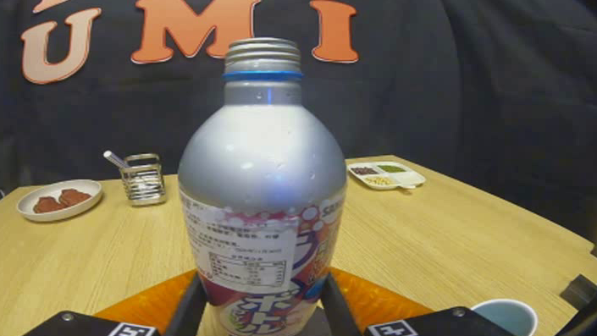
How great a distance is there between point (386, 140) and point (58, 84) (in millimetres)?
954

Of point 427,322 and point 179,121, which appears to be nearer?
point 427,322

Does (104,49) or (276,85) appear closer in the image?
(276,85)

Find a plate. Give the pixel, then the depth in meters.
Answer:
[59, 200], 0.413 meters

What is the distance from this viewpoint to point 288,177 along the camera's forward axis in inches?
3.31

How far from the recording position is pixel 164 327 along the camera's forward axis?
2.98 inches

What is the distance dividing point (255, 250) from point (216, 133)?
0.047 metres

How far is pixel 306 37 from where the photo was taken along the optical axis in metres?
0.649

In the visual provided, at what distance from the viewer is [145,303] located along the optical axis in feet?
0.297

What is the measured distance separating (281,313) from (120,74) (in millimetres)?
681

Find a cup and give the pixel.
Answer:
(508, 316)

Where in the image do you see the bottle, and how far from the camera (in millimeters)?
[262,200], 82 millimeters

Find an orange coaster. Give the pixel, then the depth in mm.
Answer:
(383, 301), 102 mm

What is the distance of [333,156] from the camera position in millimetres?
97

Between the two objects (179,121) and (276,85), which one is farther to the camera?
(179,121)

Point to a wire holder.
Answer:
(143, 179)

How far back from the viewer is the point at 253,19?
592mm

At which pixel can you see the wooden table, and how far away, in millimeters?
(61, 259), 261 millimeters

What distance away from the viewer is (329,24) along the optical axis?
651mm

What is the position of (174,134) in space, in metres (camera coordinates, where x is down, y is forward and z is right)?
(-0.099, 0.631, -0.304)

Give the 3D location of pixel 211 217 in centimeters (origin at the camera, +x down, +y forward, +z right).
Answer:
(1.9, 8.7, -2.8)

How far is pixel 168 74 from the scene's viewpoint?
57.5 cm

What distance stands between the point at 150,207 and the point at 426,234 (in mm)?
463
